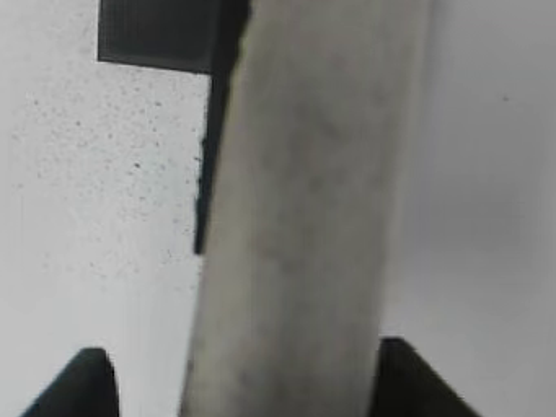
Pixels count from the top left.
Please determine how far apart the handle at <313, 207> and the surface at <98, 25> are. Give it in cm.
~14.6 cm.
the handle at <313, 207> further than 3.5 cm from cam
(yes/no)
Yes.
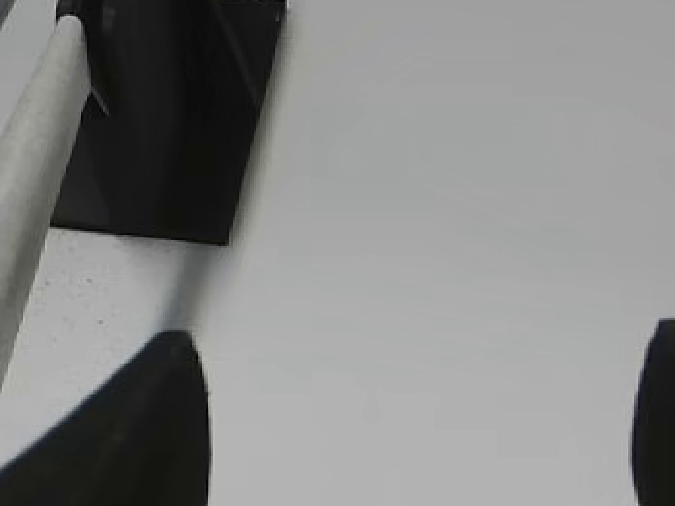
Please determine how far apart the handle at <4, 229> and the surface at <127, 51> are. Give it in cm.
~9.7 cm.
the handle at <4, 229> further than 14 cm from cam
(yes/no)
Yes.
